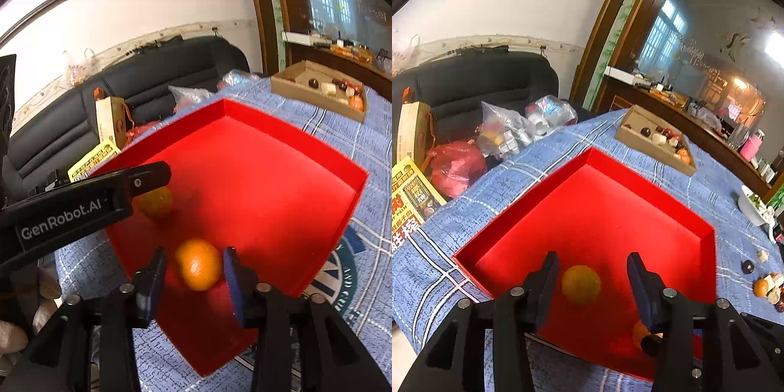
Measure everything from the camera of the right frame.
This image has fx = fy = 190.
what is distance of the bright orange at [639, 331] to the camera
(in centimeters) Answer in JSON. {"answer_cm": 11.7}
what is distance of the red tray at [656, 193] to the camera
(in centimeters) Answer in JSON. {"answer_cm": 25.7}
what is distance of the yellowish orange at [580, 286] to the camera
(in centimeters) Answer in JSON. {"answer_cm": 12.5}
